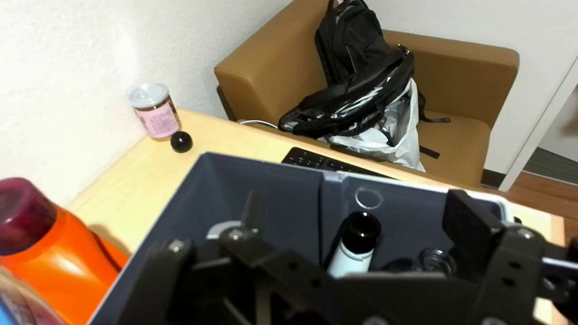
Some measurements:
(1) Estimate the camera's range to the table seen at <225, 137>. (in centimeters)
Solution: 79.2cm
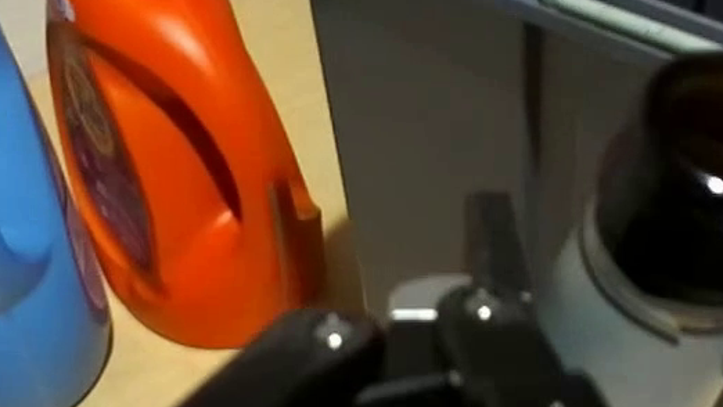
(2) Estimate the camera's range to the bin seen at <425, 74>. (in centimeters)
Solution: 34.2cm
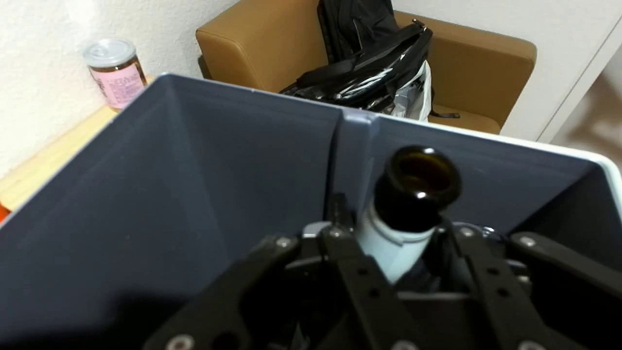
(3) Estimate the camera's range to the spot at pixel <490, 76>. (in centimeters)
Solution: 112.7cm
